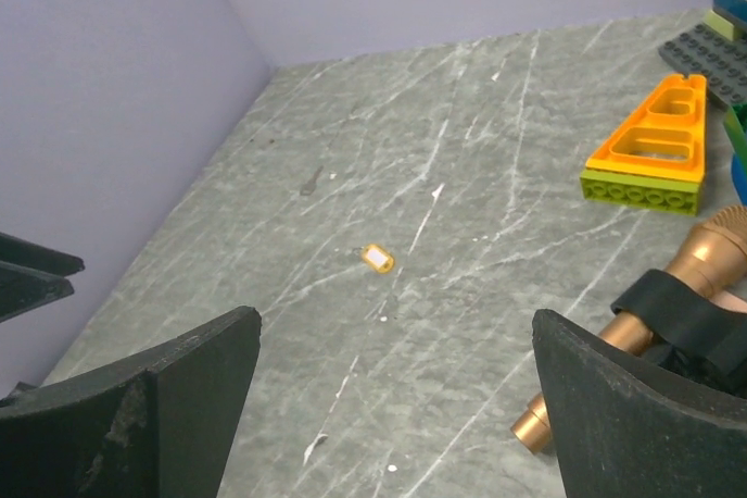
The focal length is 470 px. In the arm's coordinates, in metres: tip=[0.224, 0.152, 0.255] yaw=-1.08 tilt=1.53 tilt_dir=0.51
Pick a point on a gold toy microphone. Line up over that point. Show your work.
Gold toy microphone: at (726, 244)
Where the gripper would land: (557, 483)
Offset right in the image ~ 0.149 m
Offset up in the image ~ 0.130 m
Image right, in the arm's axes = (cos(yaw), sin(yaw)) = (cos(-1.08), sin(-1.08)) = (0.471, -0.882)
Image up, in the arm's axes = (-sin(yaw), cos(yaw)) = (0.882, 0.471)
Move = offset right * image right + offset up * image up = 0.149 * (0.471, -0.882) + 0.130 * (0.882, 0.471) = (0.185, -0.070) m
New position = tip + move = (0.224, 0.152) + (0.185, -0.070) = (0.409, 0.082) m
Distance to move = sqrt(0.185**2 + (-0.070)**2) = 0.198 m
Already lined up (within 0.02 m)? 0.198 >= 0.02, so no
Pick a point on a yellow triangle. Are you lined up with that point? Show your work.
Yellow triangle: at (654, 147)
Where the gripper would land: (557, 483)
Offset right in the image ~ 0.140 m
Offset up in the image ~ 0.269 m
Image right, in the arm's axes = (cos(yaw), sin(yaw)) = (cos(-1.08), sin(-1.08)) = (0.471, -0.882)
Image up, in the arm's axes = (-sin(yaw), cos(yaw)) = (0.882, 0.471)
Move = offset right * image right + offset up * image up = 0.140 * (0.471, -0.882) + 0.269 * (0.882, 0.471) = (0.303, 0.003) m
New position = tip + move = (0.224, 0.152) + (0.303, 0.003) = (0.527, 0.155) m
Distance to move = sqrt(0.303**2 + 0.003**2) = 0.303 m
Lined up (within 0.02 m)? 0.303 >= 0.02, so no
